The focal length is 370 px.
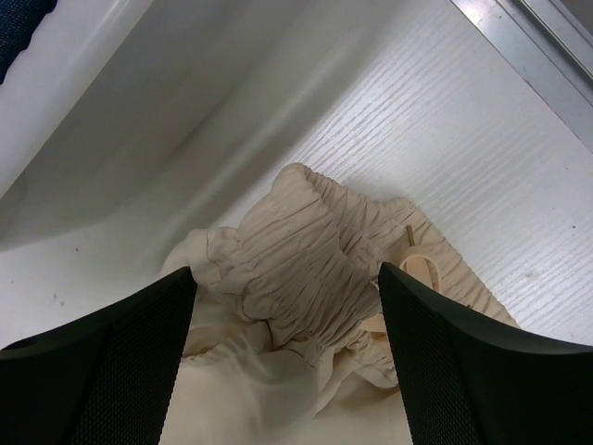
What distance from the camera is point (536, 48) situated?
197mm

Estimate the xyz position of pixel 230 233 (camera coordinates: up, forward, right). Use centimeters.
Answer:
(-0.3, 15.2, -2.8)

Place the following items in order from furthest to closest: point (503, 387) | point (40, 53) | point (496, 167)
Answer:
point (496, 167)
point (40, 53)
point (503, 387)

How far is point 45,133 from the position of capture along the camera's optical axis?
3.68 inches

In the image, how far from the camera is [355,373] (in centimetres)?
22.2

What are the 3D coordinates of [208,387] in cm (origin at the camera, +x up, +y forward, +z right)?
(-7.3, 16.4, -4.0)

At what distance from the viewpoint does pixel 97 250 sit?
0.265 m

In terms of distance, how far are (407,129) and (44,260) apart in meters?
0.278

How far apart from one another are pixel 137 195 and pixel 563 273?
27.0cm

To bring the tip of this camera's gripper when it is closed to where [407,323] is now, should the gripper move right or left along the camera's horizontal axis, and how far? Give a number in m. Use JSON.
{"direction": "right", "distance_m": 0.038}

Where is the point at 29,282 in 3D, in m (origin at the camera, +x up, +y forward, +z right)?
(-0.044, 0.282, -0.211)

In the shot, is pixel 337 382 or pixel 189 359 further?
pixel 337 382

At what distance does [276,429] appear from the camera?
0.533ft

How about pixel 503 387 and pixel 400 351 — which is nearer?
pixel 503 387

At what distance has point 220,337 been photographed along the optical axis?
16.0 cm

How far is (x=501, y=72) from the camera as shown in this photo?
0.650ft

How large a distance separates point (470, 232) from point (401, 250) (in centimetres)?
4.7

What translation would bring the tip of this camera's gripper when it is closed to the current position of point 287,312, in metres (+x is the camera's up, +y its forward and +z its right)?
(-0.017, 0.003, 0.001)

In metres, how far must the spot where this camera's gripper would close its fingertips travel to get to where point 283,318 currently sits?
0.020

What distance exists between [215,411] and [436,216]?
15.7 cm

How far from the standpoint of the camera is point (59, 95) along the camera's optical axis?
0.293 feet

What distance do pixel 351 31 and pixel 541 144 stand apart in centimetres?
12.4

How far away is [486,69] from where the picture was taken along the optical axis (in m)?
0.199

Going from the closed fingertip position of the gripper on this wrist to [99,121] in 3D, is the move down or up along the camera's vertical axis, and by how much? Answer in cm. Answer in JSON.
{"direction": "up", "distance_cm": 5.8}

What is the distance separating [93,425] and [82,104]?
0.097 m

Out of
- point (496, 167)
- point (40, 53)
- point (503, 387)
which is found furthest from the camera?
point (496, 167)

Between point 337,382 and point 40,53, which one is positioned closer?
point 40,53
